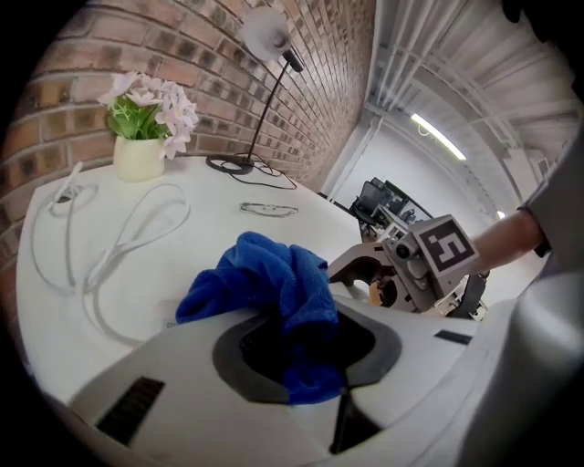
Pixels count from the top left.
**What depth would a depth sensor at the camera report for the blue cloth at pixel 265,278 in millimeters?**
94

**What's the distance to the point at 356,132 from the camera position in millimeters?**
2841

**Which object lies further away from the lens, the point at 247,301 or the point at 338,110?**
point at 338,110

